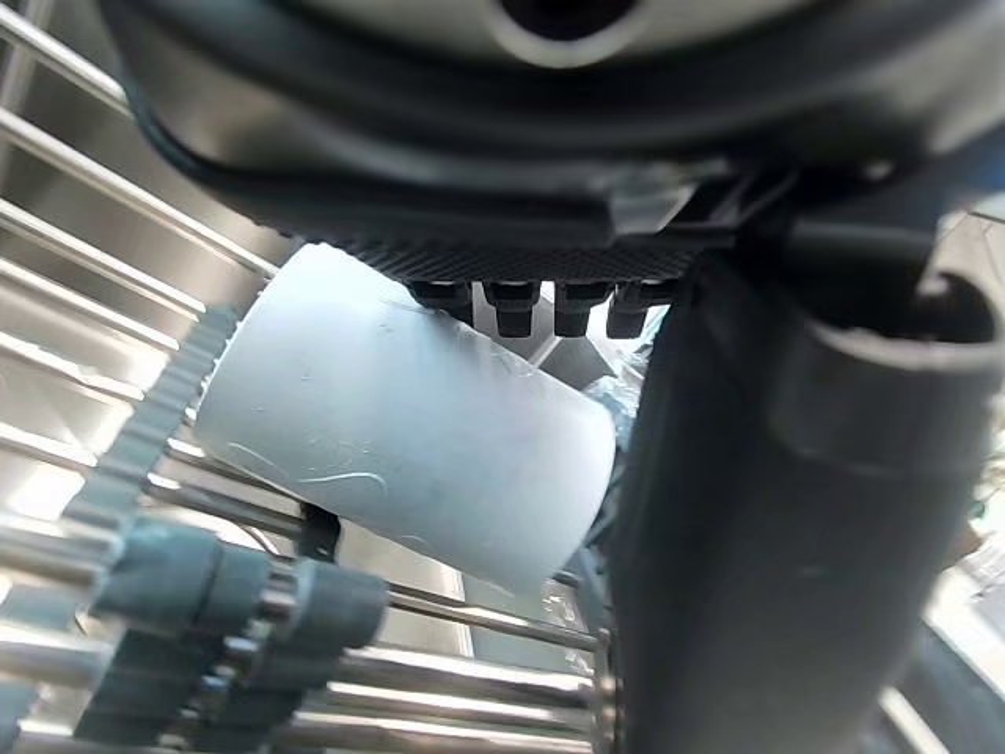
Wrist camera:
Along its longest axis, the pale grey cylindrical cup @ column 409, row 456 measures 3.9 inches.
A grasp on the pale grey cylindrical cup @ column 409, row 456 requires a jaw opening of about 2.2 inches.
